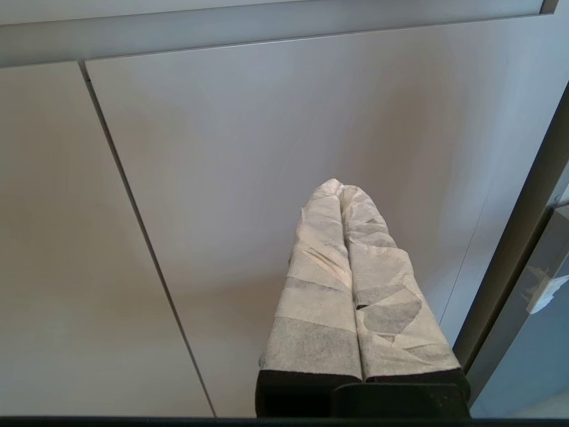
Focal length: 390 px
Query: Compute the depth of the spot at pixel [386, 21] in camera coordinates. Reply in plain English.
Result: Looks like 33.0 cm.
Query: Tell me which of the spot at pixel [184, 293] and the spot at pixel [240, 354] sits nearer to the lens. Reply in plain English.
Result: The spot at pixel [184, 293] is the nearer one.
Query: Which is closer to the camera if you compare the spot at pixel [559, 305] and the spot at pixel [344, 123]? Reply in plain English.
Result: The spot at pixel [344, 123] is closer.
